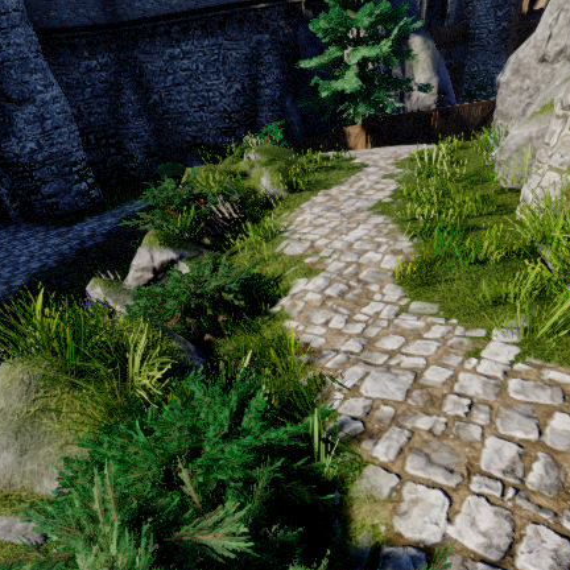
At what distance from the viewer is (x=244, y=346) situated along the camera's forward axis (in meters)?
4.86

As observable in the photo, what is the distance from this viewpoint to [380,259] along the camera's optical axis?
6712 mm

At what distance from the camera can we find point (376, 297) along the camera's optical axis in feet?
19.0

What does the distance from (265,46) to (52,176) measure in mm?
13074

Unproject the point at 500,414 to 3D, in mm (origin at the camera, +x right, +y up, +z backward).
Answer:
(1679, -1039, -3442)

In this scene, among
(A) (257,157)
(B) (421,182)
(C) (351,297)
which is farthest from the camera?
(A) (257,157)

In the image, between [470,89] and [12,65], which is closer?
[12,65]

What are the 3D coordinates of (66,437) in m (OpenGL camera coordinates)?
(-2.19, -1.53, -3.92)

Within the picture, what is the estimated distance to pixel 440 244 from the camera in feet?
21.1

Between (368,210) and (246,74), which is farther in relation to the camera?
(246,74)

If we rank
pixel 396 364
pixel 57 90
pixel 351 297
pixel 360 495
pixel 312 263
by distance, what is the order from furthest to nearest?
pixel 57 90
pixel 312 263
pixel 351 297
pixel 396 364
pixel 360 495

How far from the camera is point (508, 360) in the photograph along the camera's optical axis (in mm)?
4069

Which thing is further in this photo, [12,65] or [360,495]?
[12,65]

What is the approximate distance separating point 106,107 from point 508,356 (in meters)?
26.1

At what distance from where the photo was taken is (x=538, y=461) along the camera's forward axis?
3.02 meters

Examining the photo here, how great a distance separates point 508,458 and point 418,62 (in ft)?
82.9

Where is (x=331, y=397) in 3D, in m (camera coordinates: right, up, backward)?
(0.42, -1.06, -3.93)

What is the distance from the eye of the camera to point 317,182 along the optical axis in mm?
11436

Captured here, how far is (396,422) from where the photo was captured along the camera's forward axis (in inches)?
136

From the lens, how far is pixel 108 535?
5.86 ft

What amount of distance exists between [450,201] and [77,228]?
1525cm

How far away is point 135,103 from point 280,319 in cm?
2360

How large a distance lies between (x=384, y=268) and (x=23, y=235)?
17.5m
